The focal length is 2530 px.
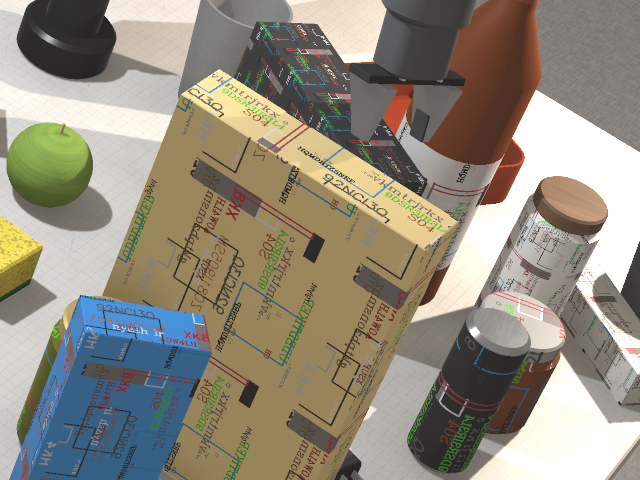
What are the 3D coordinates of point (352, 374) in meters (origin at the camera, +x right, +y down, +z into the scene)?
(0.023, 0.093, 1.749)

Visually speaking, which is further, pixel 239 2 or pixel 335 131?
pixel 239 2

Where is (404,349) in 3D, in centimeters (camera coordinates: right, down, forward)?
(7.0, 9.0, 208.8)

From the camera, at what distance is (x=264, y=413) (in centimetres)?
179.9

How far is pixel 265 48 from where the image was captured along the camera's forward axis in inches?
83.06

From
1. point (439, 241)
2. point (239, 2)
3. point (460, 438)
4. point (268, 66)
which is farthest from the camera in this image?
point (239, 2)

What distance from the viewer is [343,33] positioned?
2458 millimetres

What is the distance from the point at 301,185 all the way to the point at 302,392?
159mm

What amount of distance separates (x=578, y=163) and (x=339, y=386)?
0.724 m

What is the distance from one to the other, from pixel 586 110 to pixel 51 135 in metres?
1.945

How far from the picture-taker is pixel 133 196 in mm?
2123

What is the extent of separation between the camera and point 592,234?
2.073 m

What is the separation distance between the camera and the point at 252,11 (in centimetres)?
225.8

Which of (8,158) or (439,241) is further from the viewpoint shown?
(8,158)

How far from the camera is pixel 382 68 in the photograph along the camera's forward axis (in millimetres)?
1770

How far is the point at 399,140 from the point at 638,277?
0.879 ft

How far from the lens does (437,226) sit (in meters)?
1.708
